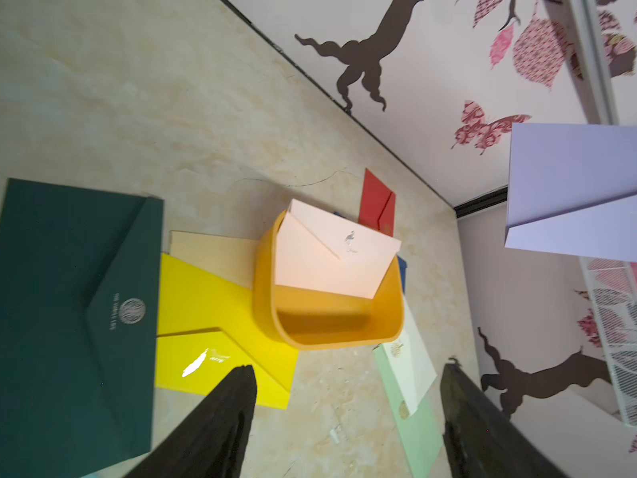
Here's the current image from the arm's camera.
**Question:** Taking horizontal pixel position as a number rising toward the right, does the lilac envelope at (612, 190) score higher than the pink envelope at (332, 255)?
**Answer:** Yes

**Question:** If a pointer landed on the dark green envelope at (56, 403) when it was meant for the pink envelope at (332, 255), which direction would correct it, left or right?
**Answer:** Right

**Question:** Suppose the picture is drawn on a screen starting at its top row. Which shows up first, the pink envelope at (332, 255) or the dark green envelope at (56, 403)?
**Answer:** The pink envelope

**Question:** If they were matching objects, which would take up fewer pixels in this wrist-camera shot, the pink envelope at (332, 255) or the lilac envelope at (612, 190)?
**Answer:** The pink envelope

**Question:** In a depth map coloured red for near and blue for far, would the pink envelope at (332, 255) be redder than the dark green envelope at (56, 403)?
**Answer:** No

